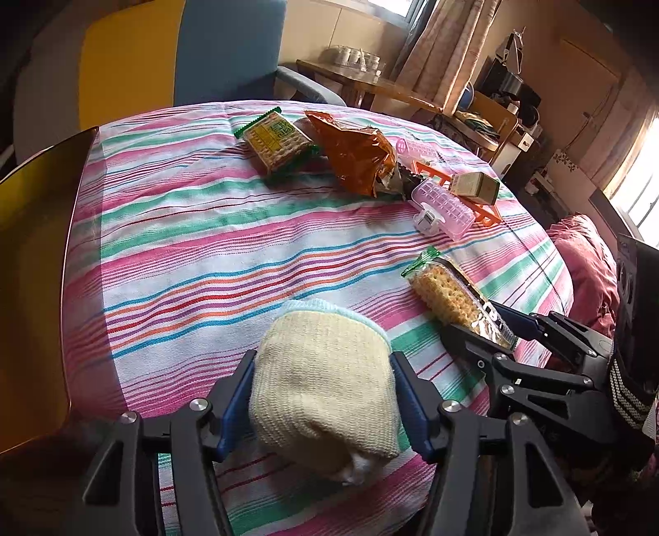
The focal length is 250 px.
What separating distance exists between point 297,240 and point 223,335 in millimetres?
84

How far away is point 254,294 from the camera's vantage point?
141mm

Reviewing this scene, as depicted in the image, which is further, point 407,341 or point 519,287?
point 519,287

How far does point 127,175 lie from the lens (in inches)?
6.86

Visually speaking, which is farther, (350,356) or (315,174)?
(315,174)

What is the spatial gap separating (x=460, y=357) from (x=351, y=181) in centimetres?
16.7

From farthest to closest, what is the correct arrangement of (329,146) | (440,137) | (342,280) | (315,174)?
(440,137) → (315,174) → (329,146) → (342,280)

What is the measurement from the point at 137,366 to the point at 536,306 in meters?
0.355

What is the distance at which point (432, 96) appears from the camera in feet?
3.481

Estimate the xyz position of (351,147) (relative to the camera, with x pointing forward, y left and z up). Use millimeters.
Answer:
(198, -24, 124)

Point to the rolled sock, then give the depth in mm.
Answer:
(323, 388), 84 mm

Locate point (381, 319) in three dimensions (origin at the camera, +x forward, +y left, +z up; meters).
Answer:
(0.152, -0.035, -0.019)

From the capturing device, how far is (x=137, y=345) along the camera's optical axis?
0.341 ft

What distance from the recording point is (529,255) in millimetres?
280

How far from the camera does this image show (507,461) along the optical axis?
47 mm

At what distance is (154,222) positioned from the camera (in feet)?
0.499

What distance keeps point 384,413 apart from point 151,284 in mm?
141

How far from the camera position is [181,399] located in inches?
3.81
